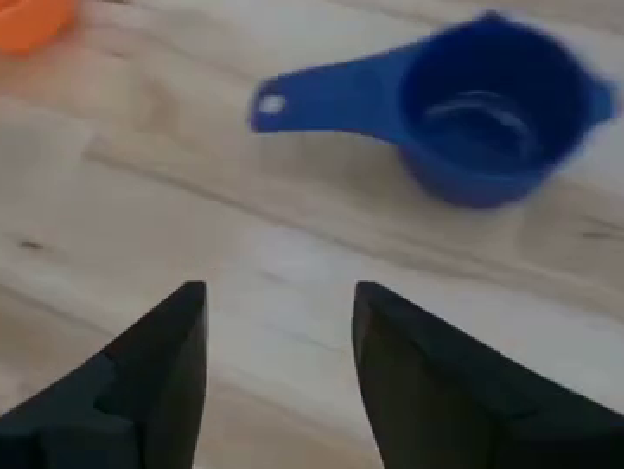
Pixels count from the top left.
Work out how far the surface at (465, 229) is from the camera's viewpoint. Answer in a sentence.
The surface at (465, 229) lies at roughly 0.251 m from the camera.
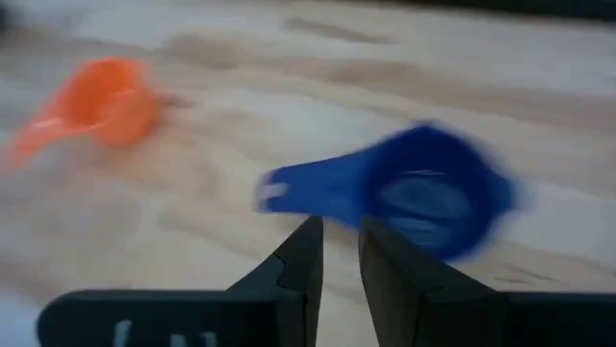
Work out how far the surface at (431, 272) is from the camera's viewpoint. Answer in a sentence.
The surface at (431, 272) lies at roughly 0.066 m from the camera.
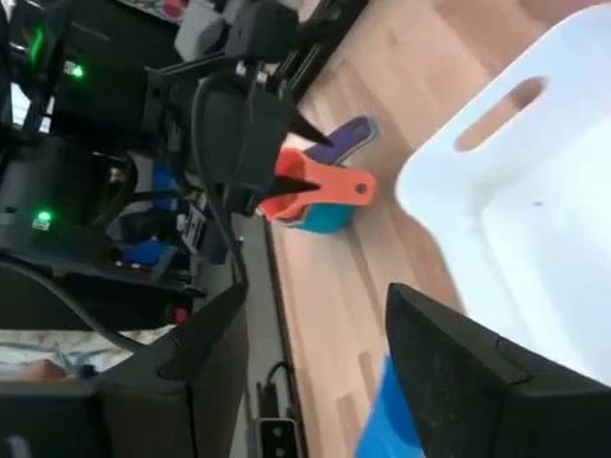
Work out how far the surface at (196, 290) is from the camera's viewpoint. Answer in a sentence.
The surface at (196, 290) lies at roughly 2.860 m from the camera.
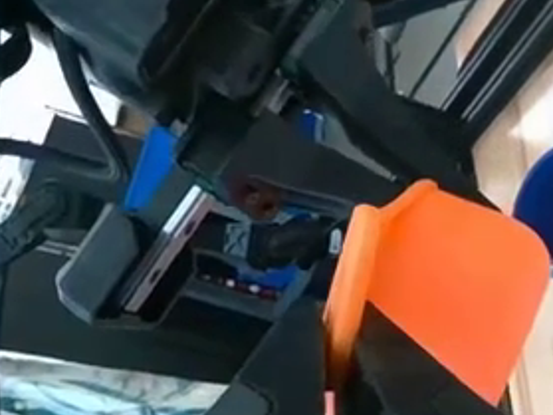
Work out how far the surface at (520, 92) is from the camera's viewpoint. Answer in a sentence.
The surface at (520, 92) lies at roughly 0.516 m from the camera.
